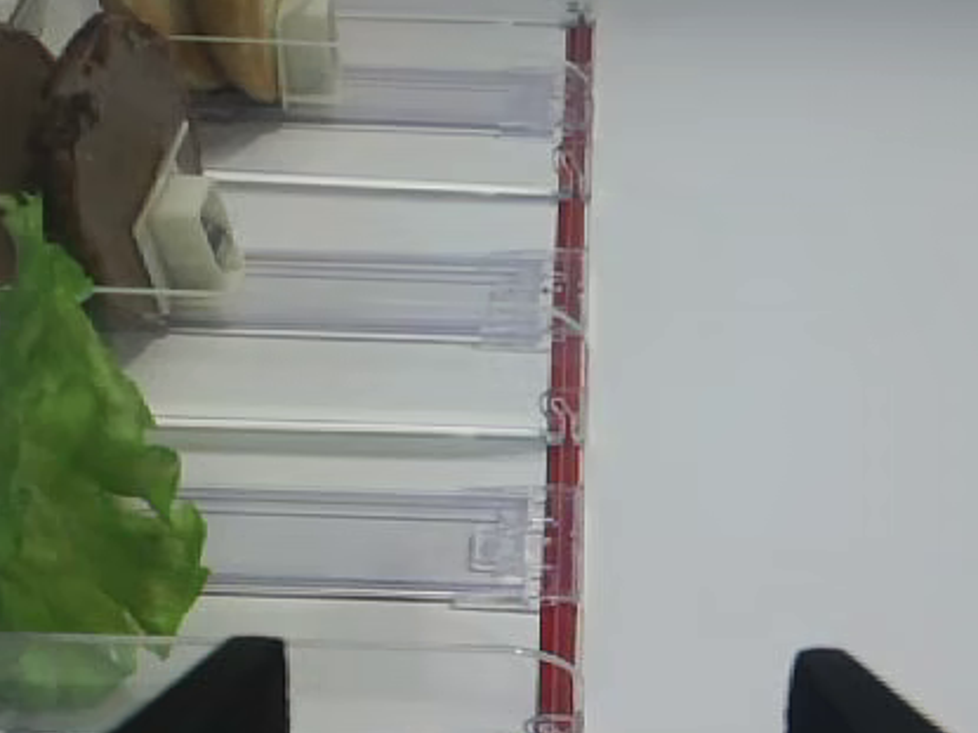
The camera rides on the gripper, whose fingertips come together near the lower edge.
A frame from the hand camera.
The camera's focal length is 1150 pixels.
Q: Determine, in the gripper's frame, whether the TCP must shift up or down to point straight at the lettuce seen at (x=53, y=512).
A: Down.
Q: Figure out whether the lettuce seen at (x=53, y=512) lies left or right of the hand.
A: Left.
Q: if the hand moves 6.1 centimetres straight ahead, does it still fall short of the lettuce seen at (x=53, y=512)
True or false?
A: True.
